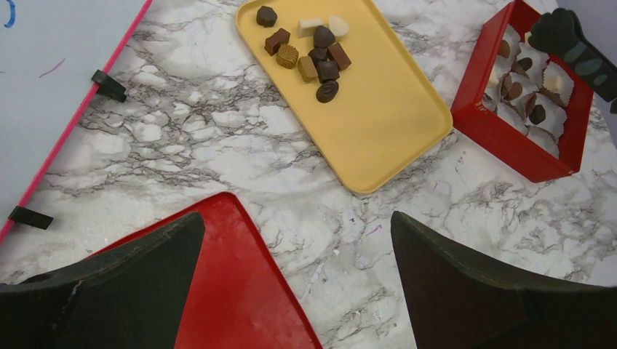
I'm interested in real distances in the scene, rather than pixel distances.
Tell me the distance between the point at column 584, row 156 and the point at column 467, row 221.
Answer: It comes to 0.315 m.
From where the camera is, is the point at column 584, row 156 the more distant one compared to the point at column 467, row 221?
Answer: Yes.
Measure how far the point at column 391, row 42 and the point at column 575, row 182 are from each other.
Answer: ~0.413 m
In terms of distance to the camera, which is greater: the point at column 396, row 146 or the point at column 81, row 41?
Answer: It's the point at column 396, row 146.
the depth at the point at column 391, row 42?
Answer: The camera is 0.494 m from the point at column 391, row 42.
